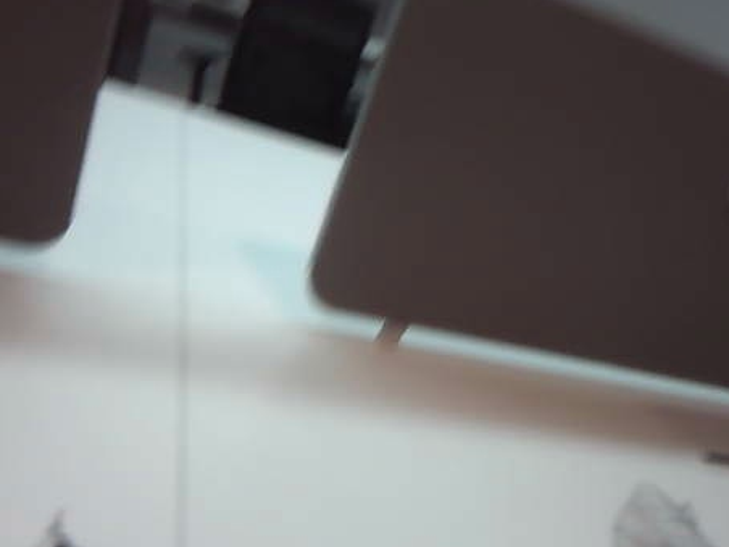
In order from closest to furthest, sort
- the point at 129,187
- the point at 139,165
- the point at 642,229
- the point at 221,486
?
the point at 221,486 < the point at 642,229 < the point at 129,187 < the point at 139,165

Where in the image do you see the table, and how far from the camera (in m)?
(379, 488), 0.519 m

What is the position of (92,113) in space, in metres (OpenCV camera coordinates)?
(-0.205, -0.121, 0.578)

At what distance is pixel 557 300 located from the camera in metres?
0.749

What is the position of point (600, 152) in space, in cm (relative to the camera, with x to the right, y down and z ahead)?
(22.4, -11.5, 68.2)

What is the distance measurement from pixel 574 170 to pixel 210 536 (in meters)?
0.458

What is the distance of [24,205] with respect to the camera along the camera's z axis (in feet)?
1.951

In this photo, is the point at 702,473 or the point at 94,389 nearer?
the point at 94,389

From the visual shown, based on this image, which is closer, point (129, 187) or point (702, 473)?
point (702, 473)

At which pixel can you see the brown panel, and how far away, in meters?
[591,244], 0.727 meters

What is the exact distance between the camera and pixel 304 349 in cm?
66.8

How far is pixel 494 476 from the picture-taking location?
57.7cm

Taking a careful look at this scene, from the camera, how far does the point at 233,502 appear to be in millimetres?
460

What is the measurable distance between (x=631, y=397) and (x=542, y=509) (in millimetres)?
307

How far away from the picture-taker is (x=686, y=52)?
0.659 m

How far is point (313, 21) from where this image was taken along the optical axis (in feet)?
9.393

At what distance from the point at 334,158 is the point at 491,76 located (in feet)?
2.544

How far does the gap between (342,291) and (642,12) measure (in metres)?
2.580

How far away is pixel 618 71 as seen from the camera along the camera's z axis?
649 millimetres
